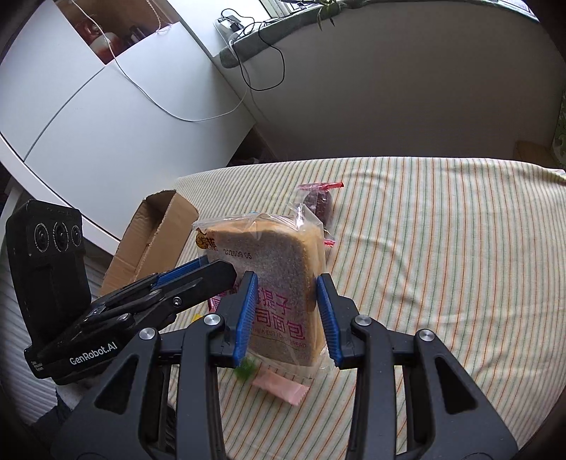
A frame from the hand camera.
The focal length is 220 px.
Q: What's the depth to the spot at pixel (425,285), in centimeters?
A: 15.7
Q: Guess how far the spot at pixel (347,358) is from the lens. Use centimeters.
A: 6.1
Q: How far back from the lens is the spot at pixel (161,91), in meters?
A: 0.461
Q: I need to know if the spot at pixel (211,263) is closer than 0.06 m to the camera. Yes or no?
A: No.
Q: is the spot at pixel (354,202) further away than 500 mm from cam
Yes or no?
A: No.
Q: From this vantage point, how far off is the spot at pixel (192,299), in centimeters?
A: 10.9
